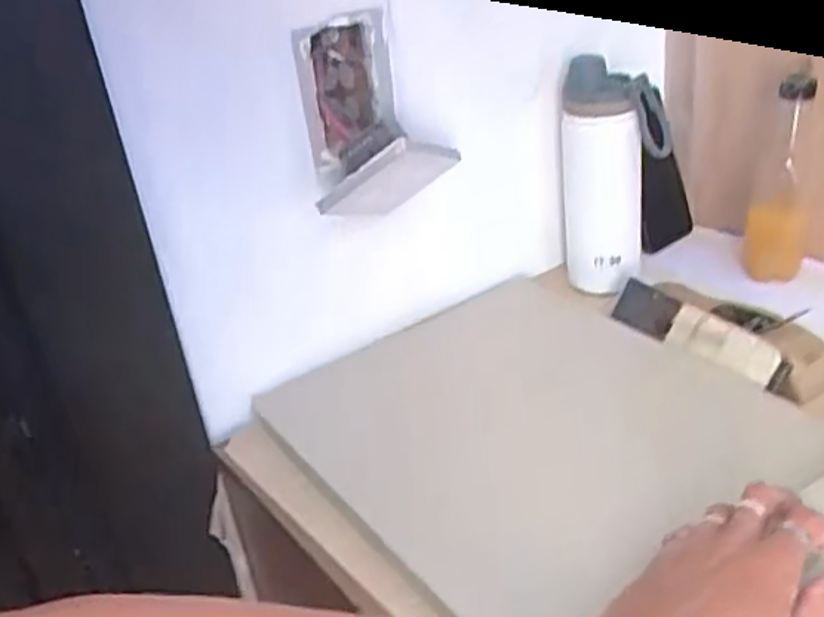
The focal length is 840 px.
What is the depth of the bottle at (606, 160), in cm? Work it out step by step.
Endpoints: (601, 56), (600, 294)
Actual span ≈ 24.2 cm
Span in the image = √((601 - 600)² + (294 - 56)²) = 238 px
Depth = focal length · actual span / span in the image = 840 · 24.2 / 238 = 85.4 cm
